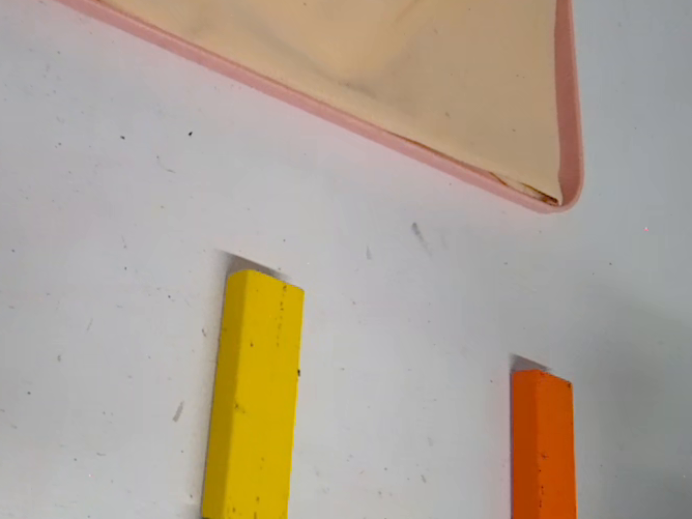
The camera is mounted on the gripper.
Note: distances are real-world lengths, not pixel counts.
Going straight from the spot at x=623, y=255 to the spot at x=560, y=162 covers 8.7 centimetres.
In this image, the depth of the spot at x=101, y=118 is roughly 25.7 centimetres.
Along the camera's viewing axis, the spot at x=529, y=286 is 43.2 centimetres out.
Measured from the camera, the spot at x=623, y=255 is 50.8 centimetres away.
